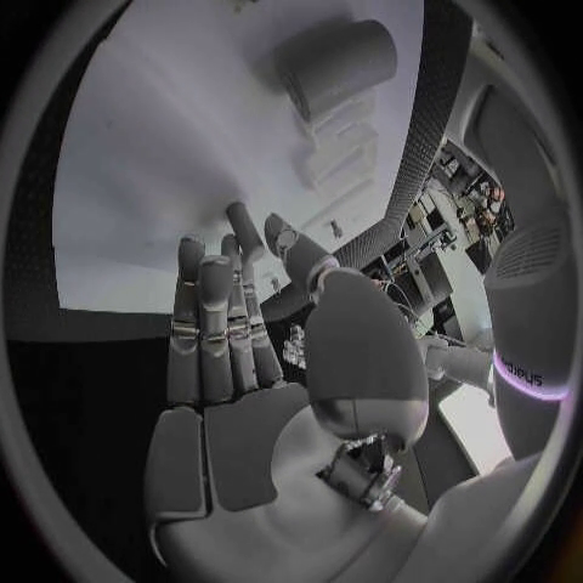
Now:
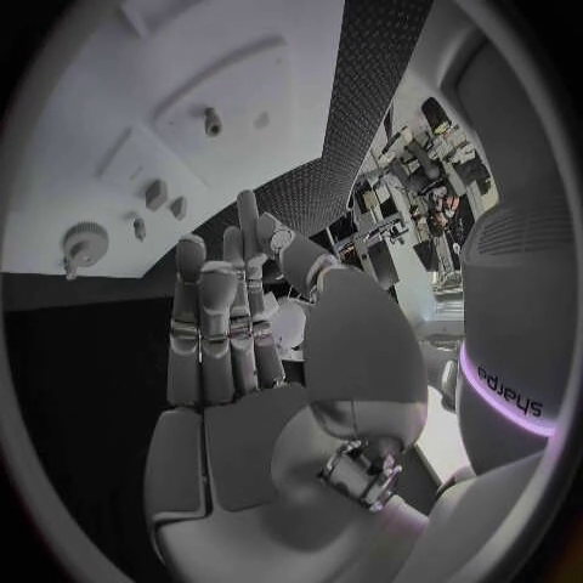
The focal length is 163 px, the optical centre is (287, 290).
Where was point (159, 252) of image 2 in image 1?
[268, 292]
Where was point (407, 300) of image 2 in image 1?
[463, 310]
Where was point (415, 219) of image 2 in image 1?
[464, 221]
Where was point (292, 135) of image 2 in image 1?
[368, 212]
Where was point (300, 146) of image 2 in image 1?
[372, 215]
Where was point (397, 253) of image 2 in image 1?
[449, 261]
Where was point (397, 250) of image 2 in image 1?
[449, 258]
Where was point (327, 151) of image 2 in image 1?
[387, 210]
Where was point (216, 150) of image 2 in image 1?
[328, 231]
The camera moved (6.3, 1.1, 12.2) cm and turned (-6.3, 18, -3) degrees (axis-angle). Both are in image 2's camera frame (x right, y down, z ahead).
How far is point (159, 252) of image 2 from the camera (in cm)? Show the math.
Match in image 1: (268, 292)
Lens distortion: too large to triangulate
Depth by eye ~ 23.0 cm
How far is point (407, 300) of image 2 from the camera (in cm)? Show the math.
Match in image 1: (463, 310)
Lens distortion: too large to triangulate
Depth by eye ~ 324.1 cm
